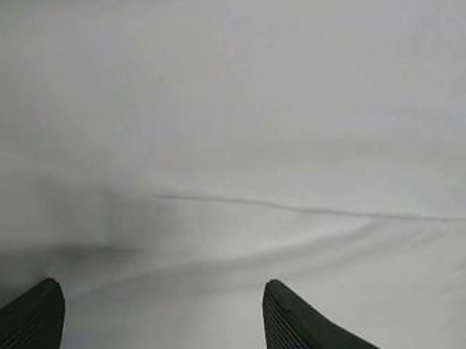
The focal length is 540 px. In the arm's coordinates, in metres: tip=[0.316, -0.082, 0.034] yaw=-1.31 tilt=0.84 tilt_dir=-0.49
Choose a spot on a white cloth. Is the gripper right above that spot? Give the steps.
White cloth: pixel (161, 97)
Where the gripper would land: (122, 269)
Error right in the picture ≈ 0.014 m
Error up in the picture ≈ 0.050 m
Picture right, in the arm's axes = (cos(yaw), sin(yaw)) = (cos(-1.31), sin(-1.31)) = (0.258, -0.966)
Picture up, in the arm's axes = (-sin(yaw), cos(yaw)) = (0.966, 0.258)
Move = error right × picture right + error up × picture up = 0.014 × (0.258, -0.966) + 0.050 × (0.966, 0.258) = (0.052, -0.001) m
Target = tip + move = (0.316, -0.082) + (0.052, -0.001) = (0.368, -0.083) m
Length of the move = √(0.052² + (-0.001)²) = 0.052 m
Lined up (within 0.02 m)? 0.052 ≥ 0.02, so no
